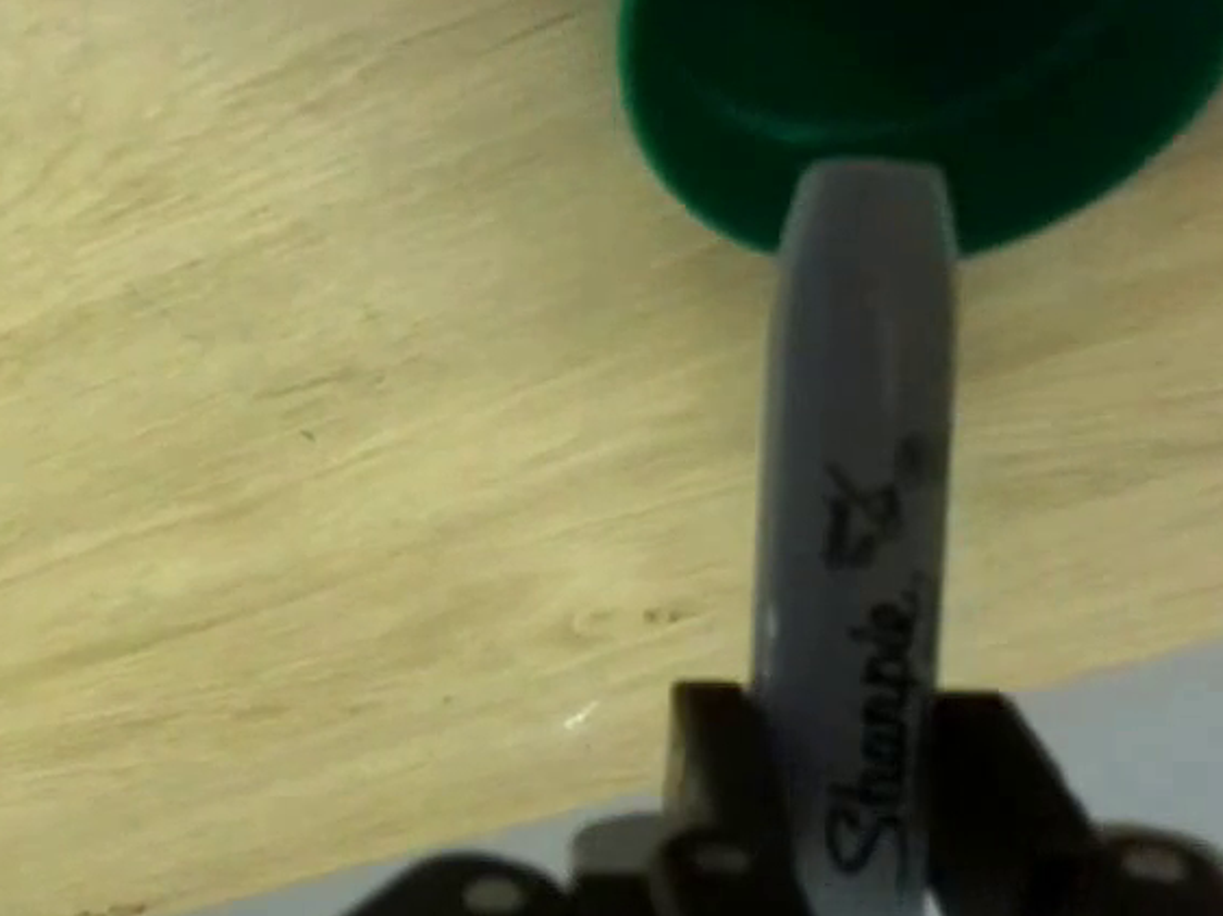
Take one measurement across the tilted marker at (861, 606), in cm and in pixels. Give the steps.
Real size ≈ 1.8 cm
Edges: (757, 602), (939, 610)
Apparent size = √((939 - 757)² + (610 - 602)²) = 182 px
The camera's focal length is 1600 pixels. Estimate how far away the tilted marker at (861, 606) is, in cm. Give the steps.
Depth = focal length · real size / apparent size = 1600 · 1.8 / 182 = 15.8 cm
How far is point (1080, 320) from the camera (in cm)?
35.5
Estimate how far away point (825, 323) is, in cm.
15.8
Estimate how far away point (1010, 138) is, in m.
0.205
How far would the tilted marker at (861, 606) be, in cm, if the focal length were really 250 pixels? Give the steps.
Depth = focal length · real size / apparent size = 250 · 1.8 / 182 = 2.5 cm
